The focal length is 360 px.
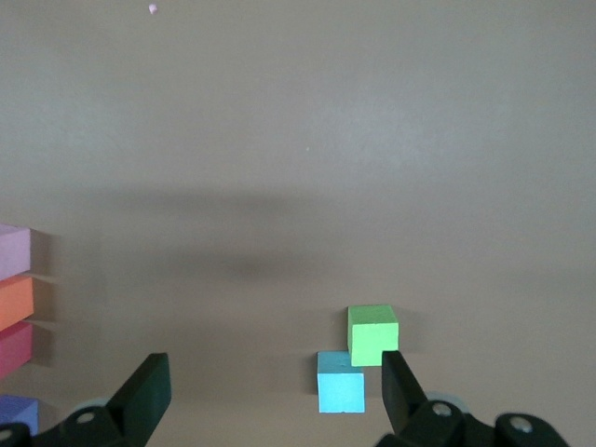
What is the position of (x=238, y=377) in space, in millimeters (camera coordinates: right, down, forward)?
(-93, 232, 545)

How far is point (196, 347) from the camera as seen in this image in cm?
54.0

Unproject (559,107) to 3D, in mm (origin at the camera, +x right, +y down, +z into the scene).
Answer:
(331, -150, 456)

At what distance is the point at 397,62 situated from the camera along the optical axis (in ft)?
1.499

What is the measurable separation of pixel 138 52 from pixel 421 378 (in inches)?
23.77

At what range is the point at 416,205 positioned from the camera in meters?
0.486

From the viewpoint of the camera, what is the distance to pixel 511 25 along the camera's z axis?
44.2 cm

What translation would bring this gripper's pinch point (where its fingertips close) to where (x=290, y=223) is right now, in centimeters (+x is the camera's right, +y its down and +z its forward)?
(-0.3, -6.2, 33.6)

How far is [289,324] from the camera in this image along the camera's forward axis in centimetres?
52.6

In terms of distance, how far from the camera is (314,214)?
0.496 m

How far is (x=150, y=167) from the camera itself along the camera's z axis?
0.497 metres

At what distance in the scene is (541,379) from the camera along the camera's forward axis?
0.520 metres

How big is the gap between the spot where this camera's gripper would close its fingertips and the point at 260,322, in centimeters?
37.6

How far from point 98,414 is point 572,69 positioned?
1.913 feet

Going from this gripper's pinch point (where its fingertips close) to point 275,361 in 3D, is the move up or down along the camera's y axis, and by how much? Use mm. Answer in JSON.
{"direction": "down", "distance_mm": 145}

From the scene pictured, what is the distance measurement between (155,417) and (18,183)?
53.2 centimetres

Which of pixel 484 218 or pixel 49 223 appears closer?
pixel 484 218

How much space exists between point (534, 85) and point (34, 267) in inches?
29.00

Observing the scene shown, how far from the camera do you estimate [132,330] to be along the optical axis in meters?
0.540

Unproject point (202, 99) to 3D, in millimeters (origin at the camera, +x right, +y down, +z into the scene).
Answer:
(-130, -167, 477)

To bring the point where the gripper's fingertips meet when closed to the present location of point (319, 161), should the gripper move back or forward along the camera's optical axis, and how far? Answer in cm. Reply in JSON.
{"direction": "forward", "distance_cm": 31.9}

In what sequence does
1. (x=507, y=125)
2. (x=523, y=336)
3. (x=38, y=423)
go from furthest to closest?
1. (x=38, y=423)
2. (x=523, y=336)
3. (x=507, y=125)

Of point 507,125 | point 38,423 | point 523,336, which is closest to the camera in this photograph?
point 507,125

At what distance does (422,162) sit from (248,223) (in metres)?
0.249

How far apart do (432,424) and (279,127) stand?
42.7cm

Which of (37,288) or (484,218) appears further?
(37,288)

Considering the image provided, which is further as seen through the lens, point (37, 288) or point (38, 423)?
point (38, 423)
